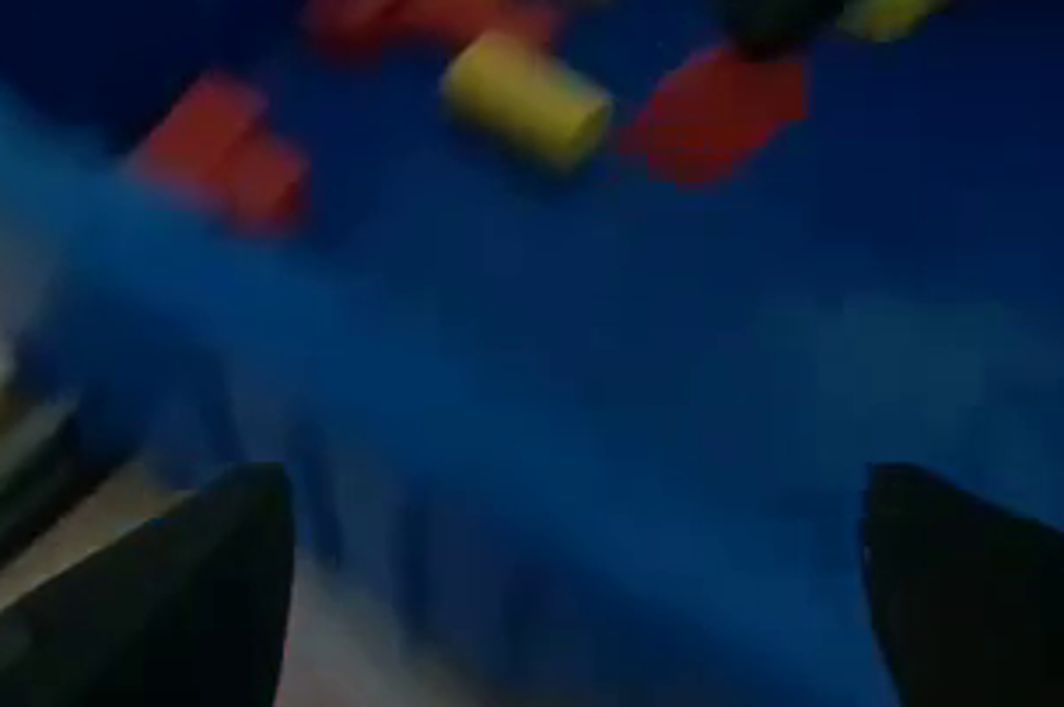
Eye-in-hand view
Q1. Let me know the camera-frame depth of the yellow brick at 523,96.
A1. 46cm

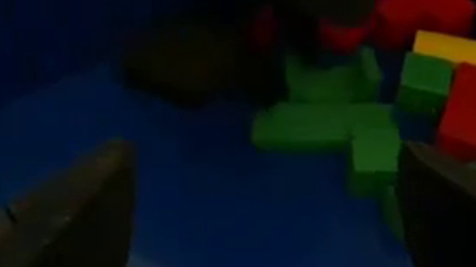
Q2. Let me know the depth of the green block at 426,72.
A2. 36cm

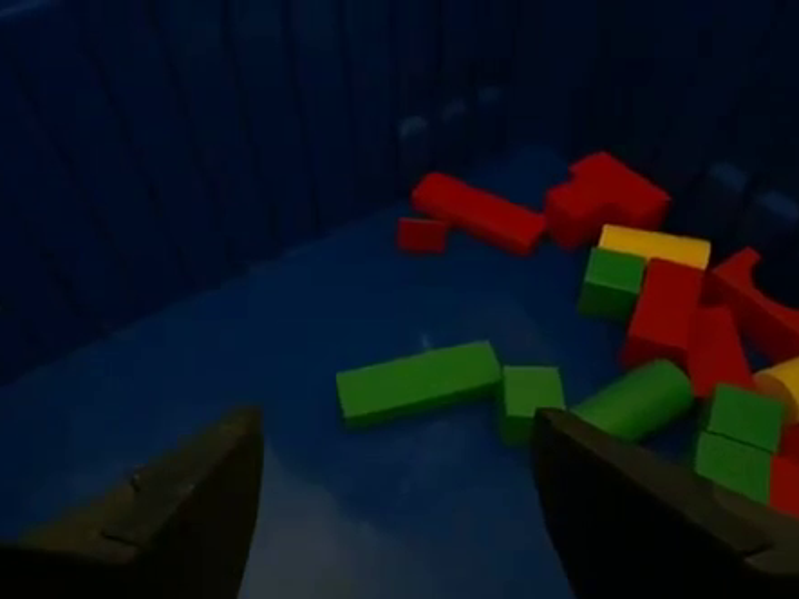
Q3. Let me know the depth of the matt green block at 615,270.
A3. 34cm

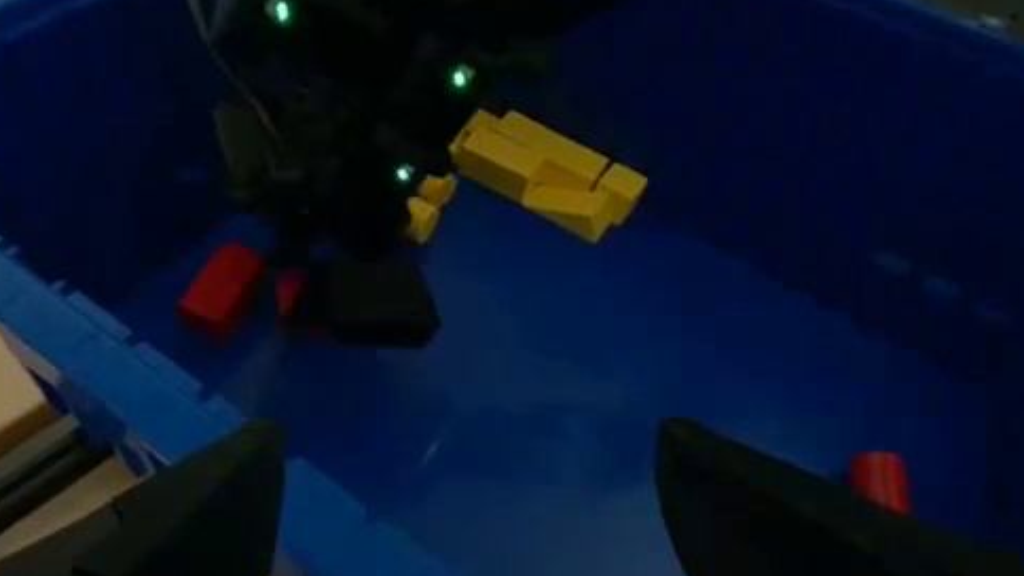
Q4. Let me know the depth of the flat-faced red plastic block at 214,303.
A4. 43cm

